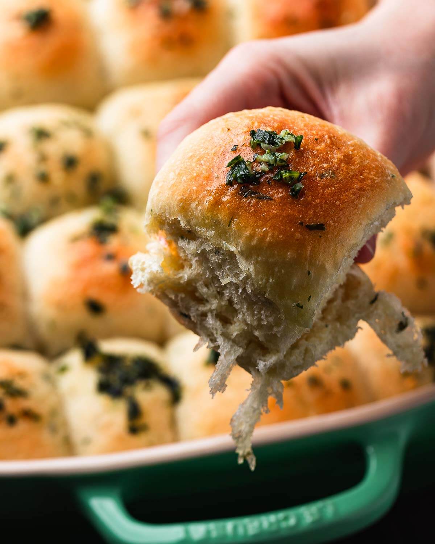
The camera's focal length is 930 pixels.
1. Give your best guess for how wide the dinner roll seen at (272, 246) is. Measure in inches. Roughly is fine. Say it as you would aloud.
Three inches
2. Depth to the dinner roll seen at (272, 246), please. Measure in inches. Roughly is fine. Say it as you would aloud.
Eight inches
